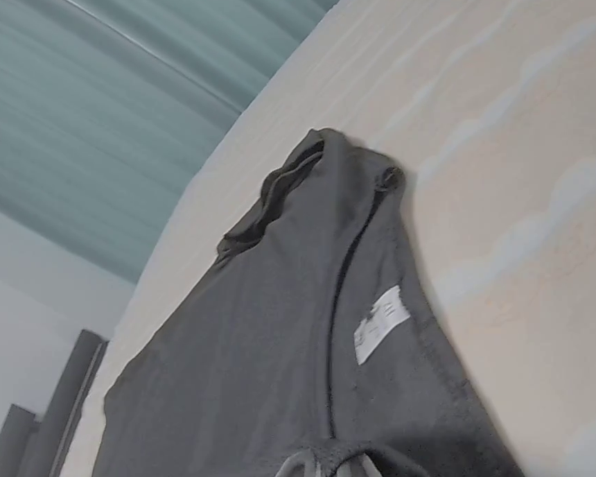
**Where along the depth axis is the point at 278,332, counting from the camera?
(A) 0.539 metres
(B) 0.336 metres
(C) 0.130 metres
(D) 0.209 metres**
(D)

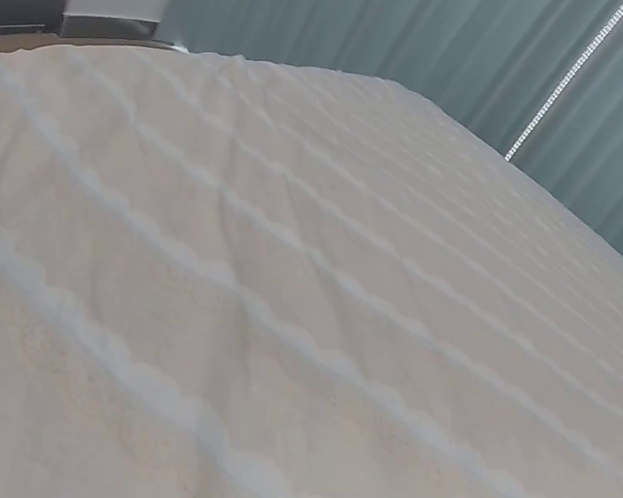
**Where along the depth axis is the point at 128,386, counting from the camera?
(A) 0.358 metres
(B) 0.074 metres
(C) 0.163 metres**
(C)

